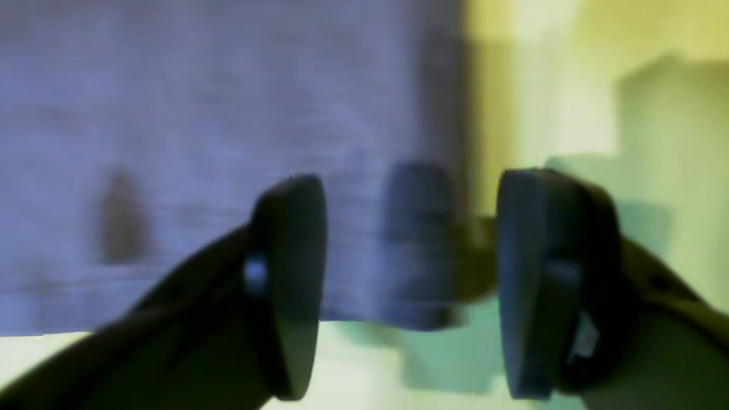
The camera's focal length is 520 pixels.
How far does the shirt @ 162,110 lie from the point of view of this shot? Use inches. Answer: 7.8 in.
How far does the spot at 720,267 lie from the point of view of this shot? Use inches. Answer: 5.4 in.
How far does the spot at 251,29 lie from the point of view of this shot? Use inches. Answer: 7.0 in.
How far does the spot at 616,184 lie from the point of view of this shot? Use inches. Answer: 5.6 in.
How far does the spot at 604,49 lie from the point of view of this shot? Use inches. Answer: 5.4 in.
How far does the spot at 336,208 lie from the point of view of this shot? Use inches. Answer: 7.0 in.
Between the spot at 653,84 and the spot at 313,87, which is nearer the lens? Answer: The spot at 653,84.
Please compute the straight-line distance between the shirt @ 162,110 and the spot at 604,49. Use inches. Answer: 5.9 in.
